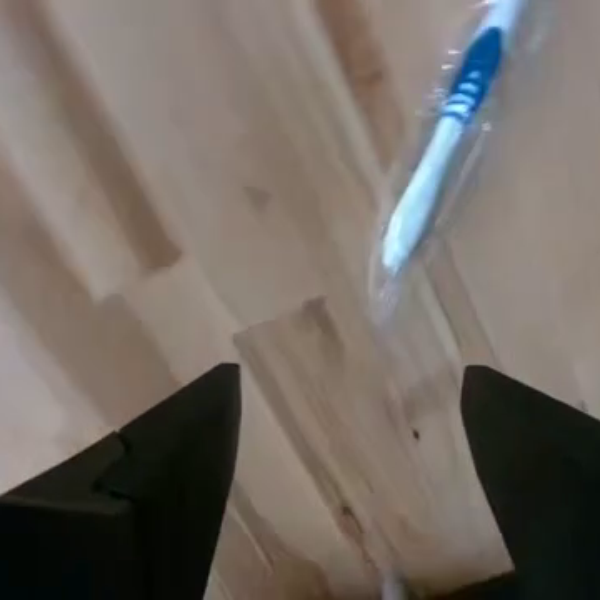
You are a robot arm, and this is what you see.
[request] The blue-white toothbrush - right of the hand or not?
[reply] yes
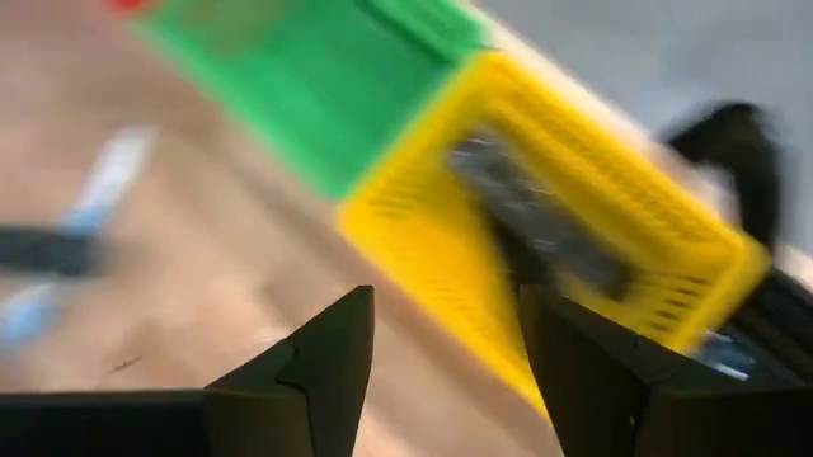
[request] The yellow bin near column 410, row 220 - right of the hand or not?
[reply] no
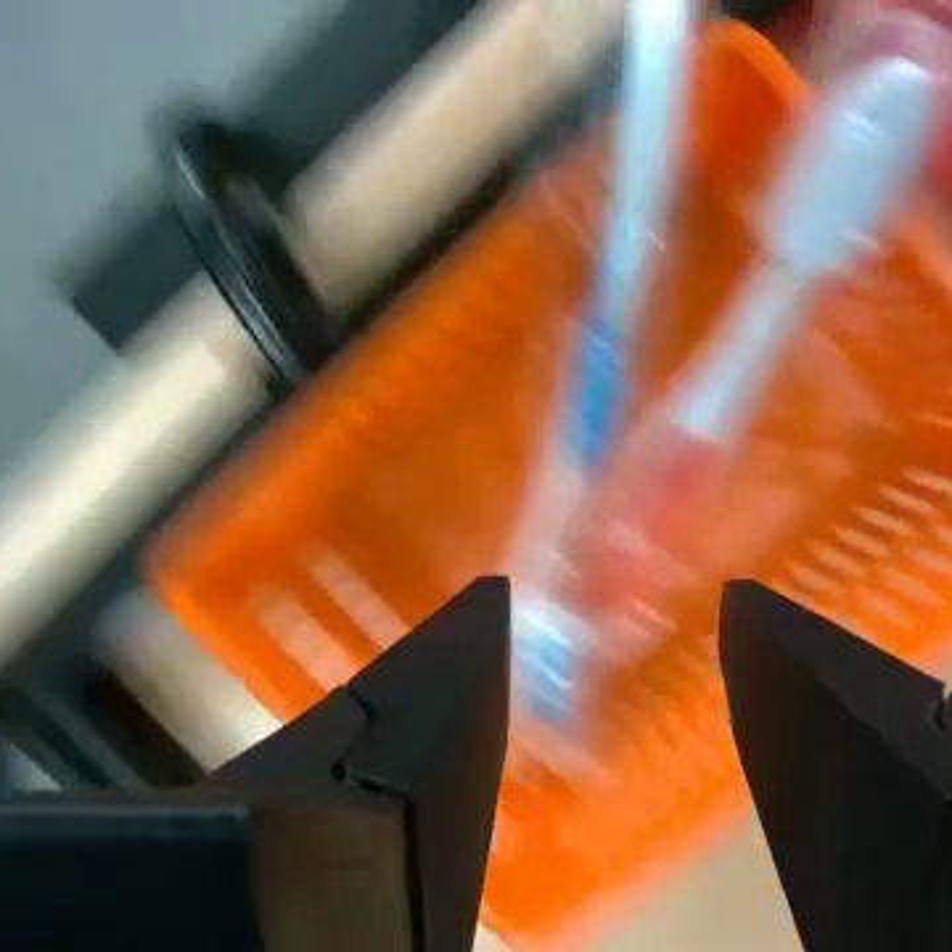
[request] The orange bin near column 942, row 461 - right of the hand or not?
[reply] yes
